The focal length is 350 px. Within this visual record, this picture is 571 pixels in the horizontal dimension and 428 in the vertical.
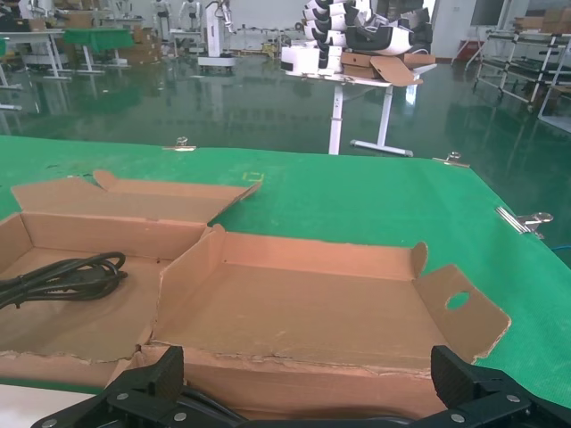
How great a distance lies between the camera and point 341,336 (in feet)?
1.00

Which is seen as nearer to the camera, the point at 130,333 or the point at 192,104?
the point at 130,333

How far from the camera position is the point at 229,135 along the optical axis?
270.5 cm

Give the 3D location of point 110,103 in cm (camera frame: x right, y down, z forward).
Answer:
(-174.8, -110.3, 342.2)

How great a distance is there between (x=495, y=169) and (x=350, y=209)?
2.18 m

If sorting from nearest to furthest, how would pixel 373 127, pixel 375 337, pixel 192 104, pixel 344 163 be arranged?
pixel 375 337 < pixel 344 163 < pixel 373 127 < pixel 192 104

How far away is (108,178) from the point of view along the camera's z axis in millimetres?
597

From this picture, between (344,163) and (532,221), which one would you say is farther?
(344,163)

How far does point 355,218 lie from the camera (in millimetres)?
513

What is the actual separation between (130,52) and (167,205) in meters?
5.19

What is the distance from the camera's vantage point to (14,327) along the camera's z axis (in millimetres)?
330

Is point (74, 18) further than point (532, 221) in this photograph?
Yes

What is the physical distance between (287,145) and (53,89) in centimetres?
301.4

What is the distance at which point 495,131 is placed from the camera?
9.673 feet

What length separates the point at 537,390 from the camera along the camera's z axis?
0.28 meters

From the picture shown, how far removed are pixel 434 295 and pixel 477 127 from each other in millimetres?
3234

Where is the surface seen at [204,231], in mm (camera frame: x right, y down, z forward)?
(-92, 18, 389)

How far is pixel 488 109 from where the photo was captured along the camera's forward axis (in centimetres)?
355.4

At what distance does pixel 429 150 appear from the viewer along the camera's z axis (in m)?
2.54

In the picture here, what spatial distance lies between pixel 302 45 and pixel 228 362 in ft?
5.74

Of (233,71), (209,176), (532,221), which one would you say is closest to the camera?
(532,221)

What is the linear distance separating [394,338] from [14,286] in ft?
1.12

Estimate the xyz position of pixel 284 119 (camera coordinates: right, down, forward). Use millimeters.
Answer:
(-27, -833, 3045)
